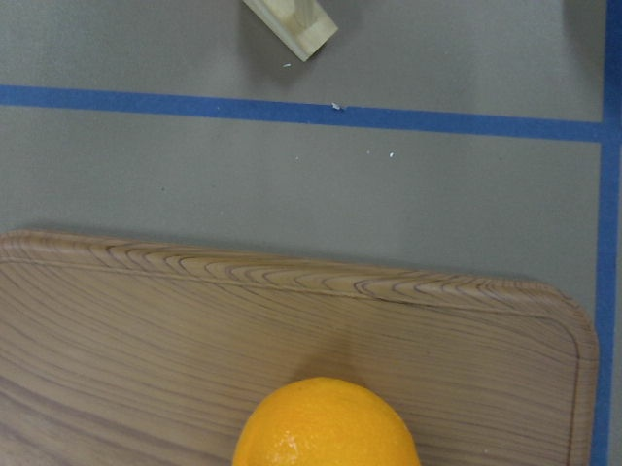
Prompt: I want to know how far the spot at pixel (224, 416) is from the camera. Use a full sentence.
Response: The spot at pixel (224, 416) sits 20.5cm from the camera.

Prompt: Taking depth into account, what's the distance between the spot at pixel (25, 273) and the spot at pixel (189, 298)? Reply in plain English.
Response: Straight-line distance, the spot at pixel (25, 273) to the spot at pixel (189, 298): 7.6cm.

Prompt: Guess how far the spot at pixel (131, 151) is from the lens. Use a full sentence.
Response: The photo places the spot at pixel (131, 151) at a depth of 22.2cm.

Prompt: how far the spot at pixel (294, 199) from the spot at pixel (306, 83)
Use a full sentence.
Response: Measured in 3D, the distance from the spot at pixel (294, 199) to the spot at pixel (306, 83) is 5.8cm.

